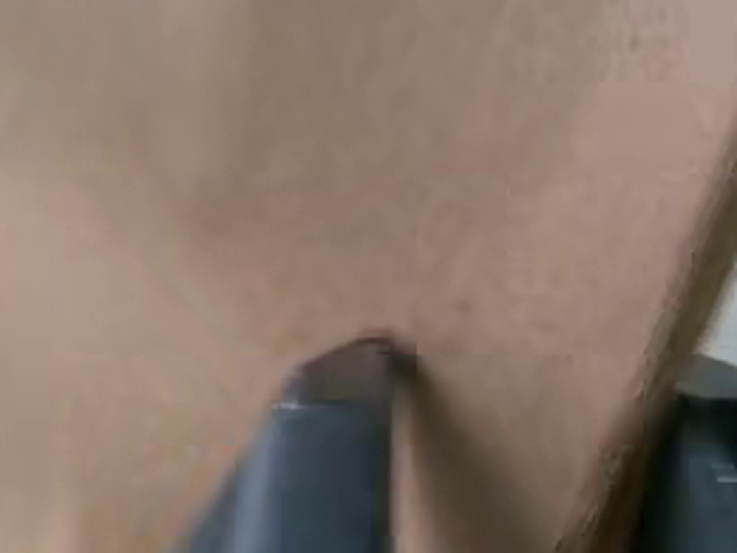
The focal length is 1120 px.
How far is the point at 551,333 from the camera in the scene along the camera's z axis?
8.4 centimetres

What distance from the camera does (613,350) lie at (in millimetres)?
79

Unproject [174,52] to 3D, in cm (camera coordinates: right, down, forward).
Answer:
(-1.9, -2.2, 11.3)

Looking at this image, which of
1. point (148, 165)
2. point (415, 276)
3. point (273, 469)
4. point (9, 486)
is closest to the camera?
point (273, 469)

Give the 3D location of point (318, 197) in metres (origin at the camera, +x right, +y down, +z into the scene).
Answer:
(-0.004, -0.007, 0.101)

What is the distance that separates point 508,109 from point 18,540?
0.381 feet

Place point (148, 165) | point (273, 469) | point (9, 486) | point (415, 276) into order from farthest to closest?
1. point (9, 486)
2. point (148, 165)
3. point (415, 276)
4. point (273, 469)

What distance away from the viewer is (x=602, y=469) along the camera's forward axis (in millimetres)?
79

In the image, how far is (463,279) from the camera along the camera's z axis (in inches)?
3.54

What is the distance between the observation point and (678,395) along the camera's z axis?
79 millimetres

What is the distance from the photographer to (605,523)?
0.090m

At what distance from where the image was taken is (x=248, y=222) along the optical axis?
0.109 metres

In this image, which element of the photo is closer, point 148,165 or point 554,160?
point 554,160

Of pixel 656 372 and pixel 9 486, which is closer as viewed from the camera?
pixel 656 372

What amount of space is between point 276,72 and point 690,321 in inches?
1.75

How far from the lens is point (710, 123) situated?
0.071m

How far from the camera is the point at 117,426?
139 millimetres

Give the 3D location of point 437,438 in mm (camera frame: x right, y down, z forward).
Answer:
(6, 14, 95)

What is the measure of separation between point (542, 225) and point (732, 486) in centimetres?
2.4

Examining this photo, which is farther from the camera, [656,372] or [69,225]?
[69,225]

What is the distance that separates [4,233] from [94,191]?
1.19 inches

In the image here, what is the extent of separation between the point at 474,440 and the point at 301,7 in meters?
0.040
